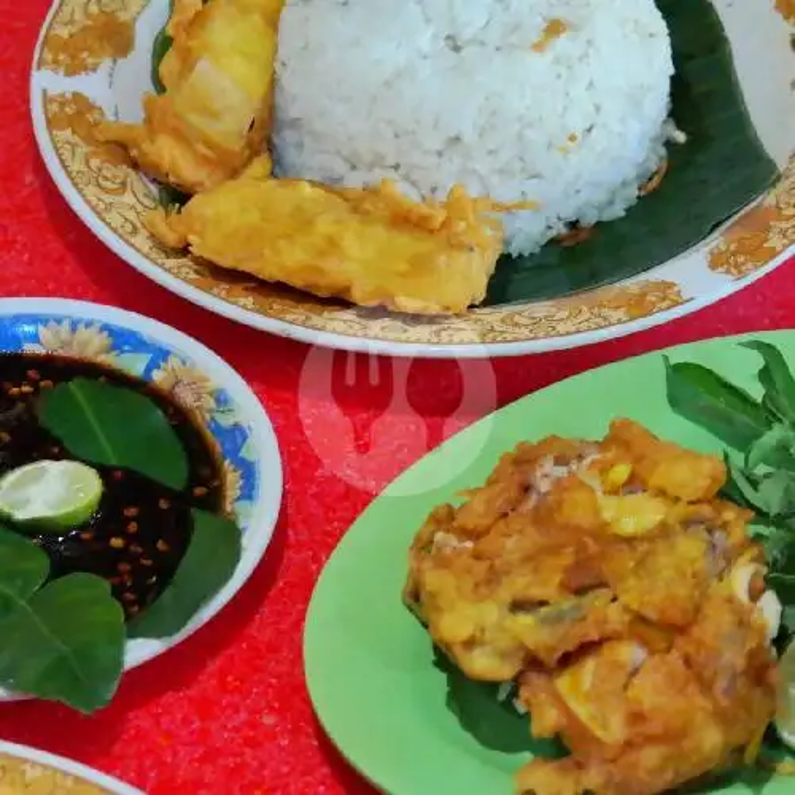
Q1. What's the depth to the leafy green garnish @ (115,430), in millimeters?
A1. Around 550 mm.

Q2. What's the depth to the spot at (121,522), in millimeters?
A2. Around 533 mm.

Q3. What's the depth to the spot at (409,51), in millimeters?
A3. Around 643 mm.

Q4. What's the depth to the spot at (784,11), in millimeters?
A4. Around 695 mm.

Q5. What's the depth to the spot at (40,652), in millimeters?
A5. Around 492 mm.

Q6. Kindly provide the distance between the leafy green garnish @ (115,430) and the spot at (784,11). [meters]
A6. Around 0.304 m.

